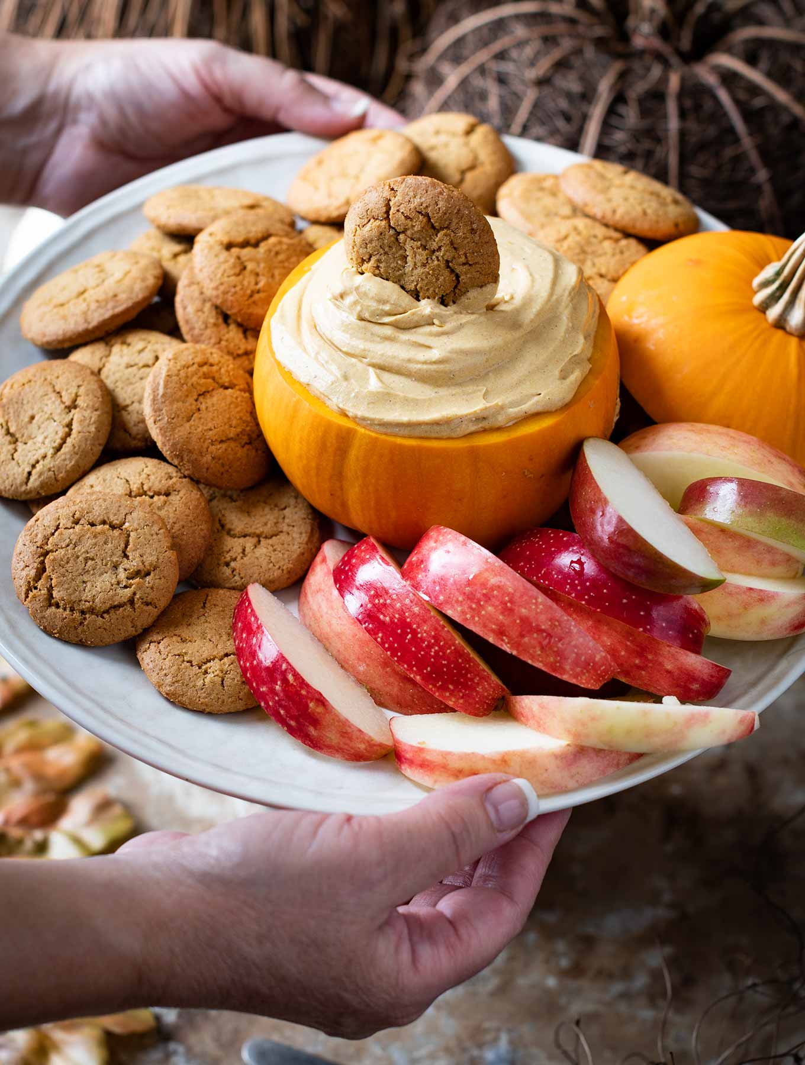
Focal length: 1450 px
how far away is the small pumpkin bowl from the camera in this shot
Give it in inches.

17.1 in.

how far away is the ginger cookie near 95,569 from the camera in this shot
Give it in inches.

17.6 in.

how far away is pixel 264,487 from the camera in this shot
Give it in inches.

19.4 in.

